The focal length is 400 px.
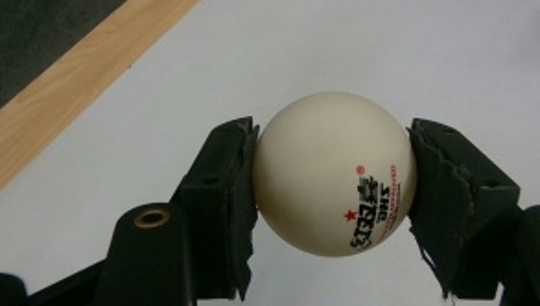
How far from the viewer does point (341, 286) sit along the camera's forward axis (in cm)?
26.8

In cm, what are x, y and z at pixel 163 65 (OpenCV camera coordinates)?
(-10.1, -8.3, 38.4)

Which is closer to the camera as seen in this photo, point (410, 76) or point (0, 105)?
point (410, 76)

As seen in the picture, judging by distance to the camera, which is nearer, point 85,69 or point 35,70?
point 85,69

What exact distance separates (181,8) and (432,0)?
27.0 cm

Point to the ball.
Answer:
(334, 174)

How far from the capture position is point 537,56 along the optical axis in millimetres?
337

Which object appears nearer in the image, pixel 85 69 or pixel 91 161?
pixel 91 161

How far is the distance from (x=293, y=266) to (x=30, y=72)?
1326 mm

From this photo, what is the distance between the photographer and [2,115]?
1.330 ft

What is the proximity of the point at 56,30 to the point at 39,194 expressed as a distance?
126.1 centimetres

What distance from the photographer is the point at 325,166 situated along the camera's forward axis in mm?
75

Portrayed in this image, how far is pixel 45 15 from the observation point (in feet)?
4.678

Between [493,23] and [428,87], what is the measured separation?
4.08 inches

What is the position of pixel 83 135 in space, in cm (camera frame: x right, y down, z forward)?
(-16.0, -1.5, 35.5)

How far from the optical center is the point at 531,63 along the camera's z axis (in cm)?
33.4

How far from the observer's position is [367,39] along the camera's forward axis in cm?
36.9

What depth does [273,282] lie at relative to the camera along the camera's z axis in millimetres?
275
